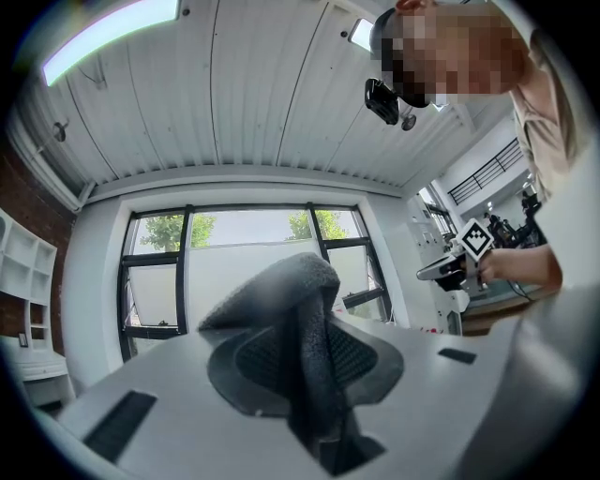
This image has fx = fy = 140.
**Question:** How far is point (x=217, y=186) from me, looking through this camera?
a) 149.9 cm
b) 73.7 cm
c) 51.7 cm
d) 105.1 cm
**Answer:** a) 149.9 cm

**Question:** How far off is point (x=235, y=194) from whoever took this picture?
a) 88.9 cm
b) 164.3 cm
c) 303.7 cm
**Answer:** b) 164.3 cm

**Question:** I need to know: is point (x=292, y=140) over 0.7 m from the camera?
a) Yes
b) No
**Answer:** a) Yes

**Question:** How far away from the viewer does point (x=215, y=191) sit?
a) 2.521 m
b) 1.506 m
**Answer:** b) 1.506 m

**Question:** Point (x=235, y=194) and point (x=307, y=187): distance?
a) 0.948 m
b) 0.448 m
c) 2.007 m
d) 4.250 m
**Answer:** a) 0.948 m

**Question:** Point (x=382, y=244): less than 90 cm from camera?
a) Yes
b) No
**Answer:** b) No

